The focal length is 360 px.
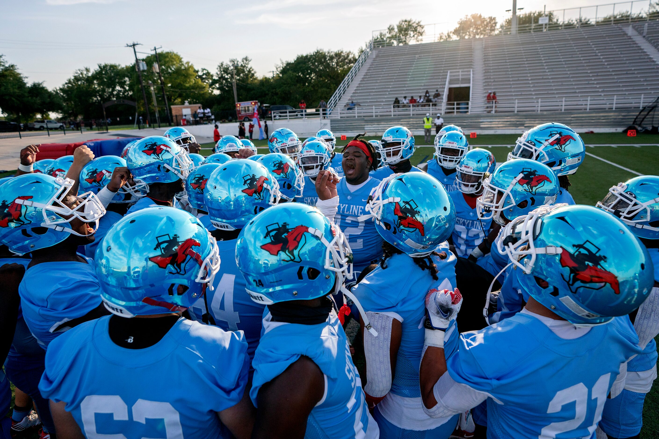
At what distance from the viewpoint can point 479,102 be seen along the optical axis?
107ft

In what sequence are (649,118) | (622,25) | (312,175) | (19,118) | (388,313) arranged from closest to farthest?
(388,313), (312,175), (649,118), (622,25), (19,118)

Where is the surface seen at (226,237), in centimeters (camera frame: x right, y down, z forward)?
(-79, 14, 279)

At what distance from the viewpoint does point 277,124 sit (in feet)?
113

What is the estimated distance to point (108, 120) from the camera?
62.4 metres

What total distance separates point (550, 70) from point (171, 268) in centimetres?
4168

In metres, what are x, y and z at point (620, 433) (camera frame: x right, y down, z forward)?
(1.97, 1.45, 2.46)

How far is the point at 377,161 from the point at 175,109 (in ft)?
160

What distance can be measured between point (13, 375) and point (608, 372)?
13.6 feet

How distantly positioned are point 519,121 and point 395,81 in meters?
16.1

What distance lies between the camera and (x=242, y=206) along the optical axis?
2.65 metres

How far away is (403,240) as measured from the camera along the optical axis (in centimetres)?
223

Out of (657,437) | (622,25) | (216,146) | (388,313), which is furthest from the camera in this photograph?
(622,25)

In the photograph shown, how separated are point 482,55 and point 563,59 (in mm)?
7959

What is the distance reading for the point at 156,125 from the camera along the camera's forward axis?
47.6m

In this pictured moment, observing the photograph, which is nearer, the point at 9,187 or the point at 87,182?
the point at 9,187

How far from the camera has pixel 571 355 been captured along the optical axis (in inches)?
62.9

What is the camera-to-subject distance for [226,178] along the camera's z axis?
2688 mm

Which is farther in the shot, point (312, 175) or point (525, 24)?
point (525, 24)

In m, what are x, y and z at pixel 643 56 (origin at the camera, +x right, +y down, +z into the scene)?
(27.59, -14.31, 31.95)

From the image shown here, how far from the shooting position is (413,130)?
2834 centimetres

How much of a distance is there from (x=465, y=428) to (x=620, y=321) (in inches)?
62.1

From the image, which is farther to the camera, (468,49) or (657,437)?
(468,49)
